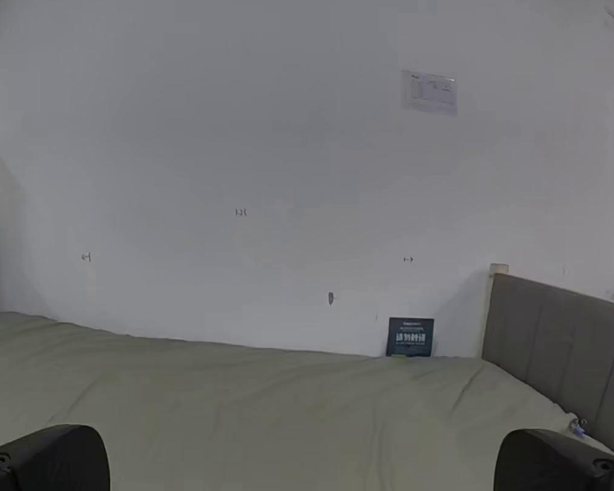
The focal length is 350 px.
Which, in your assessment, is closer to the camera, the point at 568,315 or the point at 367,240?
the point at 568,315

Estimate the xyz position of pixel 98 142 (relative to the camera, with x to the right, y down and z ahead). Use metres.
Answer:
(-0.838, -0.429, 1.200)

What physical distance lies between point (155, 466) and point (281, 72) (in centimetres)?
125.8

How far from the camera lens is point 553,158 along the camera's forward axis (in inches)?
47.07

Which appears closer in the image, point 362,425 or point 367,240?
point 362,425

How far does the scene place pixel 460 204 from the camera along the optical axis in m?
1.21

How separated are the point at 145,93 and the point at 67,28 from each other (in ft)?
2.18

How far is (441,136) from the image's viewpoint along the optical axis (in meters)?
1.20

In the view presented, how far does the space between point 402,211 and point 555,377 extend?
75.0cm

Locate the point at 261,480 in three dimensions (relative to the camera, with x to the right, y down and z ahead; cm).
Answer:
(-7.3, 38.0, 47.1)

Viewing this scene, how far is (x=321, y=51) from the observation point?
118.7 centimetres

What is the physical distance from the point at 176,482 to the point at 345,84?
1.28 metres

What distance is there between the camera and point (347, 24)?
117.9cm

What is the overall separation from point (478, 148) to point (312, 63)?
2.308 ft

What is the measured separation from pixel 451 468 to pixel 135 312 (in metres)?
1.18

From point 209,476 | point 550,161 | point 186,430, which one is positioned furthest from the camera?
point 550,161

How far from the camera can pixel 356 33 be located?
1.18 m

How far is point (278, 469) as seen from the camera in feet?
1.65

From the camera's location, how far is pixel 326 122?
1.20 meters

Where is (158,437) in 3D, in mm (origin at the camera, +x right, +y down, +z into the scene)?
(-281, 360, 547)

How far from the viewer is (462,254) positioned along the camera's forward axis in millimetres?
1217

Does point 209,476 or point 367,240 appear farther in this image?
point 367,240

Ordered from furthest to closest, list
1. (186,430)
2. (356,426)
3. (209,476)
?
(356,426) → (186,430) → (209,476)
